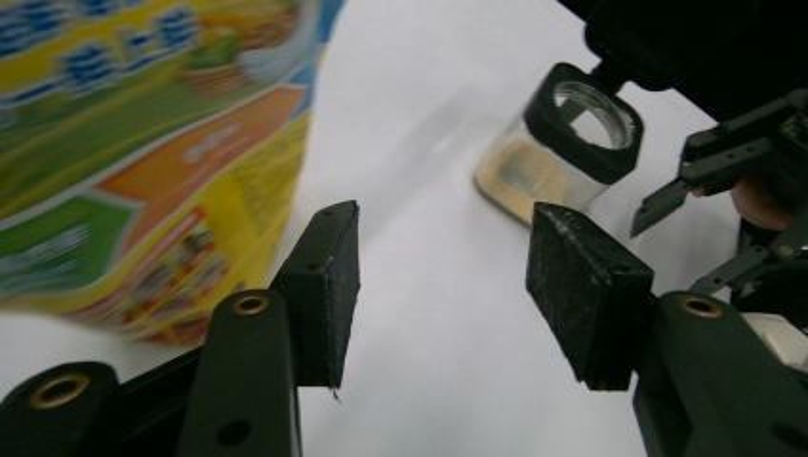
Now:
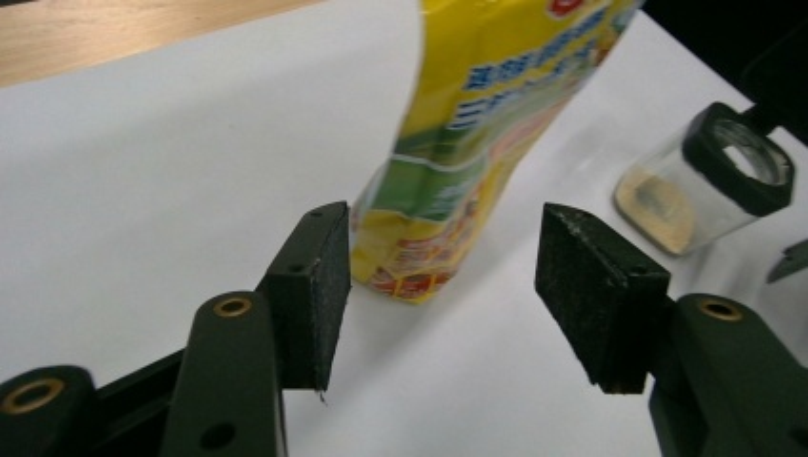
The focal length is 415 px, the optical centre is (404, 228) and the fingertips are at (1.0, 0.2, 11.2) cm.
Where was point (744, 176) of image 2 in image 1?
[587, 144]
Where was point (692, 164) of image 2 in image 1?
[537, 138]
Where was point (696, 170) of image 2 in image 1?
[542, 143]
